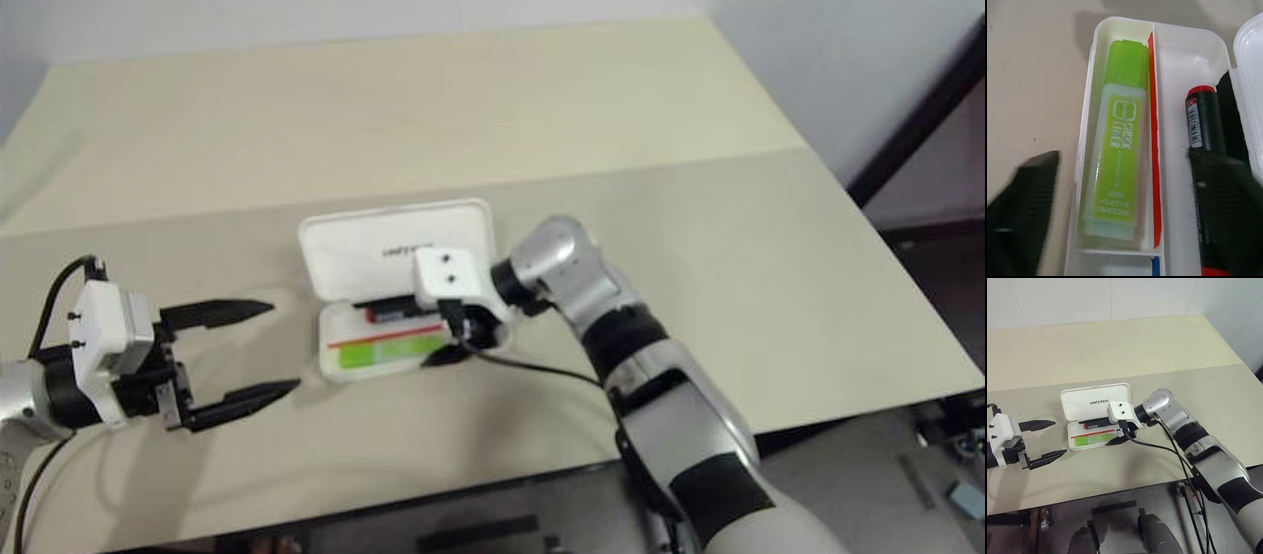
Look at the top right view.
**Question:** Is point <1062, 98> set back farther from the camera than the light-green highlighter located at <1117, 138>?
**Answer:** Yes

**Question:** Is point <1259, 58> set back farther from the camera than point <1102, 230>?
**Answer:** Yes

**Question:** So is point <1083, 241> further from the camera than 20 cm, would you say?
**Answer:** No

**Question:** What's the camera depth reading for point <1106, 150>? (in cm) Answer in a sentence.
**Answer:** It's about 11.2 cm away.

